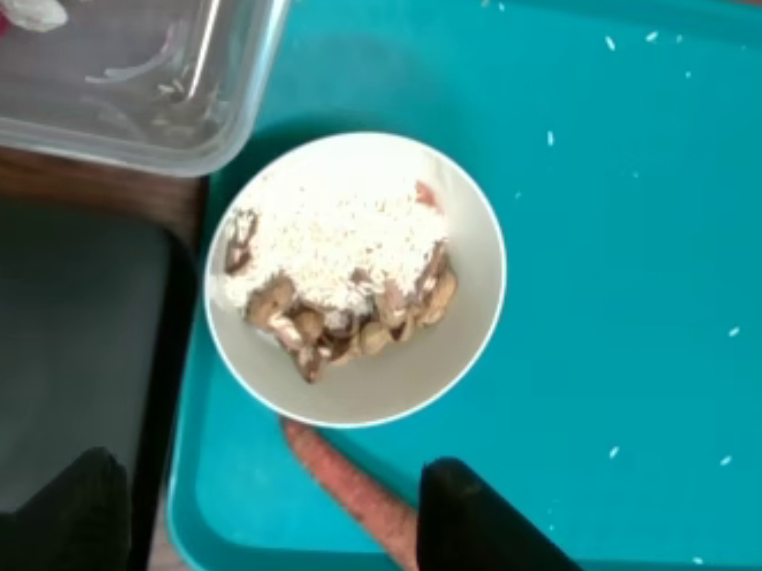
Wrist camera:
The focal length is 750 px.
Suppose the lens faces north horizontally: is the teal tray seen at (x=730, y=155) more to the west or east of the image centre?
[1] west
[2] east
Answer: [2]
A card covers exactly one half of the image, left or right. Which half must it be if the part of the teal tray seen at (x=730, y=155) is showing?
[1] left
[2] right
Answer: [1]
